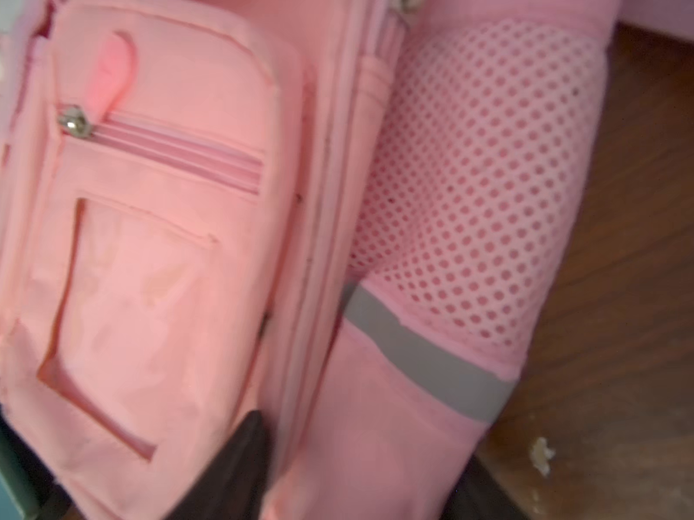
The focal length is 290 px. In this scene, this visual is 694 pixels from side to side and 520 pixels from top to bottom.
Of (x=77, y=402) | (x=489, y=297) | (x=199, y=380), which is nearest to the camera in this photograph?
(x=489, y=297)

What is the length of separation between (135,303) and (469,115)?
11.8 cm

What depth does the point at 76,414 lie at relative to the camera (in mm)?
110

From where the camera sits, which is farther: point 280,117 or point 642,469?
point 642,469

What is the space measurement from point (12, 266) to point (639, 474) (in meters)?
0.251

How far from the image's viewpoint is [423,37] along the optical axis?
76 millimetres

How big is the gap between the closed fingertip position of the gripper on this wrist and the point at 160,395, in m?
0.059

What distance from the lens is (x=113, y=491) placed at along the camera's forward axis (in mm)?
100

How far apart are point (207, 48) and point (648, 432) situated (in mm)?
166

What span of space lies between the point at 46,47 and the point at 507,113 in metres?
0.172

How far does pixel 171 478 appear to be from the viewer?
9.3 centimetres

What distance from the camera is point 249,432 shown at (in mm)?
71

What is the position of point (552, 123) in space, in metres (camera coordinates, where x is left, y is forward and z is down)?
(-0.044, 0.068, -0.028)

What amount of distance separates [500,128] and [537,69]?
0.044 ft

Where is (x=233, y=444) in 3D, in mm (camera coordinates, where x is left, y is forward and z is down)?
(27, 67, 41)

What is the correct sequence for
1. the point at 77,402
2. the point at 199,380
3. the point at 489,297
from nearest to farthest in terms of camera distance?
the point at 489,297 < the point at 199,380 < the point at 77,402

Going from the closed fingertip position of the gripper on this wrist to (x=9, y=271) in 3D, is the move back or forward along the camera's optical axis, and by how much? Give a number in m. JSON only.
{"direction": "forward", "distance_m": 0.028}

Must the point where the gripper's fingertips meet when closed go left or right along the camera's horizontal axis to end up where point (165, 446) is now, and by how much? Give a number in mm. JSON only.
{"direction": "left", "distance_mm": 55}

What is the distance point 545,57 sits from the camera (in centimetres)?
6.8

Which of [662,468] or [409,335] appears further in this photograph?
[662,468]

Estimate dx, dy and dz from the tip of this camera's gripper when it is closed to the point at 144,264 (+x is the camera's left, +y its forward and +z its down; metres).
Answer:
(0.063, 0.001, -0.049)

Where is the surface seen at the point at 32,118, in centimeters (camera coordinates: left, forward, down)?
(13.8, 11.4, -5.8)

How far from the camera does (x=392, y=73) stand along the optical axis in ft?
0.247

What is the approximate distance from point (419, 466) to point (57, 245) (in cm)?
15.2

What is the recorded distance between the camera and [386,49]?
73 mm

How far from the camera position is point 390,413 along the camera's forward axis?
70 millimetres

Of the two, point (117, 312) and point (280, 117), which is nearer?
point (280, 117)
